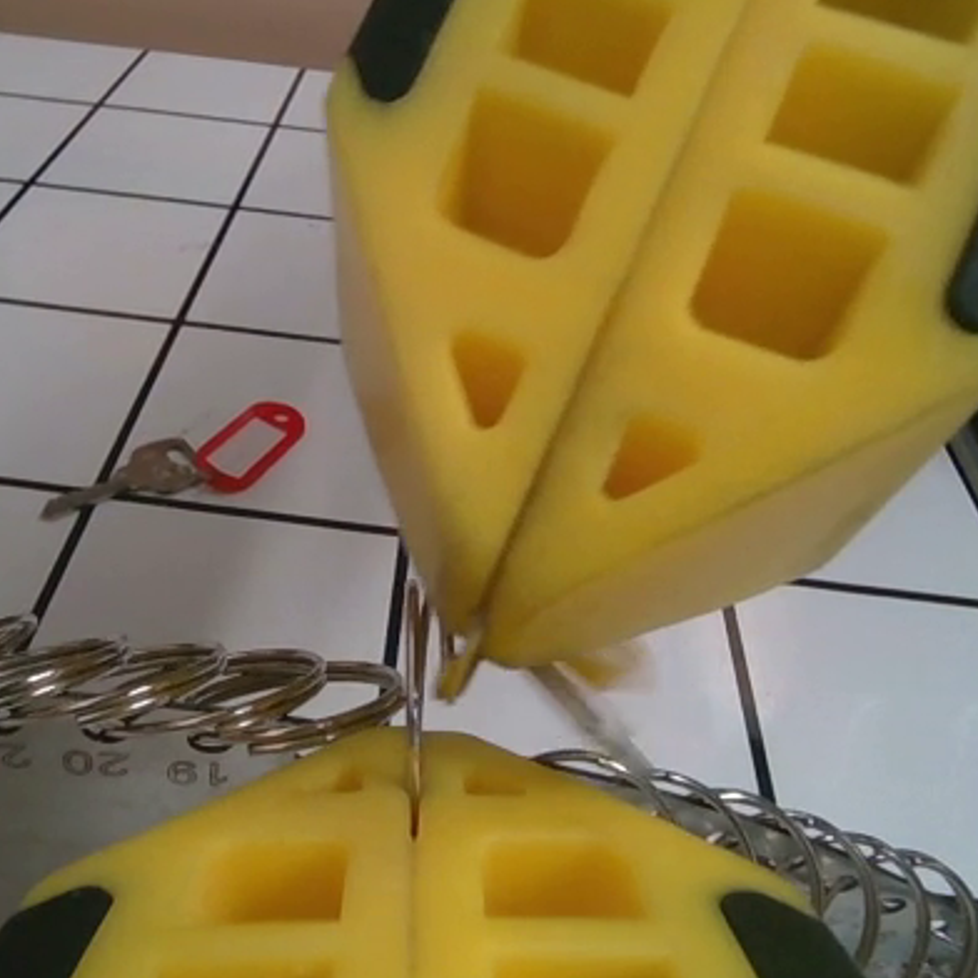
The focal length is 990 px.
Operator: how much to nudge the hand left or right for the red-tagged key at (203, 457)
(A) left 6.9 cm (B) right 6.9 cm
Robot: (A) left 6.9 cm
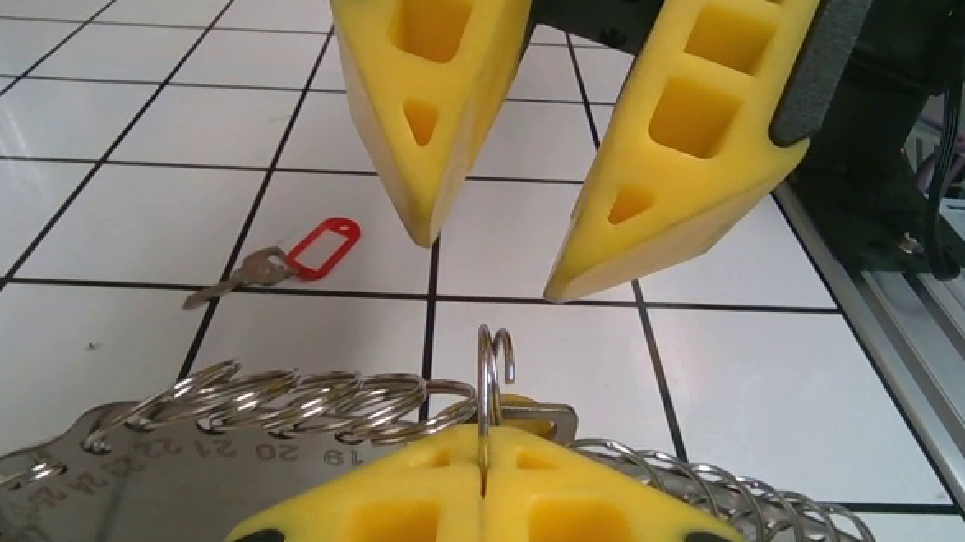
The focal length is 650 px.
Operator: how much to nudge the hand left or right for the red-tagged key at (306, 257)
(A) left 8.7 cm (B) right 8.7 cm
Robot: (A) left 8.7 cm
